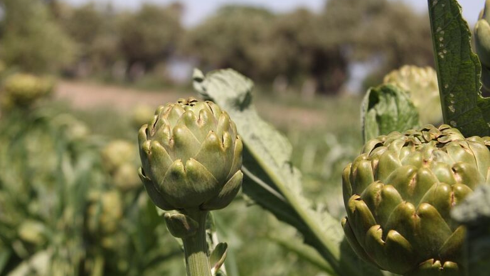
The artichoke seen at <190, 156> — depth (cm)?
Approx. 66.3 cm
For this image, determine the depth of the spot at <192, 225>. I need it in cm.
Approx. 66.5 cm
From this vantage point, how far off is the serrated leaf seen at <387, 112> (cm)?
Approx. 69.4 cm
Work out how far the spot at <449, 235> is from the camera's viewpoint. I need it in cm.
Approx. 65.3 cm
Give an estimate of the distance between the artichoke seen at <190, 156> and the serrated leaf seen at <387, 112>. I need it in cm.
Approx. 17.0 cm
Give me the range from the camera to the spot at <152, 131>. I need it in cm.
Approx. 66.6 cm
